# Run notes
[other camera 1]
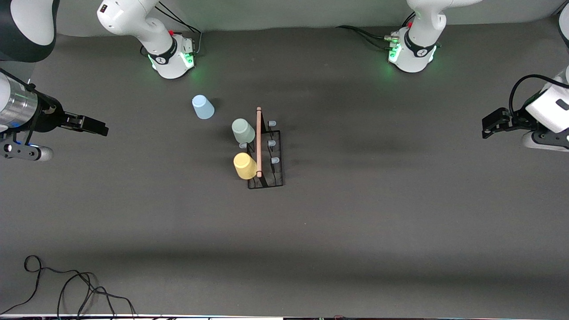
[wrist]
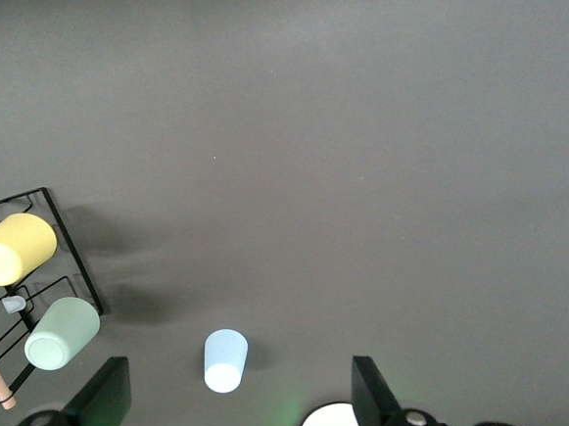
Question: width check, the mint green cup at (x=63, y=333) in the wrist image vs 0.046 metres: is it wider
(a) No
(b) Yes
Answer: b

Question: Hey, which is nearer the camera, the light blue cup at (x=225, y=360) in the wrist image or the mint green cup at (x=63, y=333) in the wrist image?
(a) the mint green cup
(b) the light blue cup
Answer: a

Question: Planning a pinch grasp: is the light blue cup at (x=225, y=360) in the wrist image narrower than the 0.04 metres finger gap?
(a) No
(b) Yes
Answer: a

